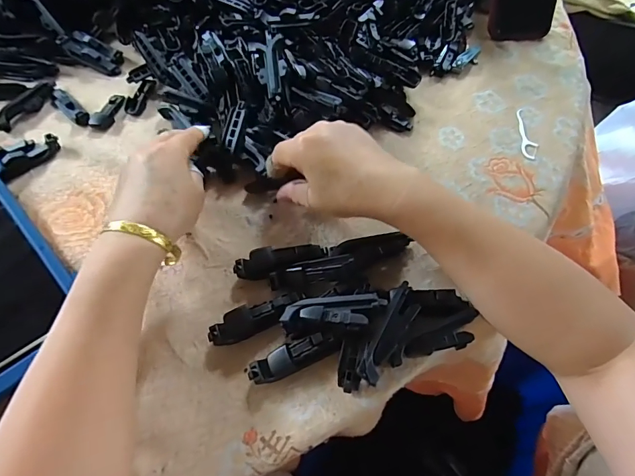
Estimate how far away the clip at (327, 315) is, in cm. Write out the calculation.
Edge pixels: (279, 319), (384, 309)
Real size ≈ 7.4 cm
Size in the image = sqrt((384 - 279)^2 + (319 - 309)^2) = 105 px
Focal length ≈ 400 px
Depth = focal length * real size / size in the image = 400 * 7.4 / 105 = 28.2 cm
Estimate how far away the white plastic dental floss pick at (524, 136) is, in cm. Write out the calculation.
Edge pixels: (522, 109), (529, 160)
Real size ≈ 5.4 cm
Size in the image = sqrt((529 - 522)^2 + (160 - 109)^2) = 51 px
Depth = focal length * real size / size in the image = 400 * 5.4 / 51 = 42.4 cm
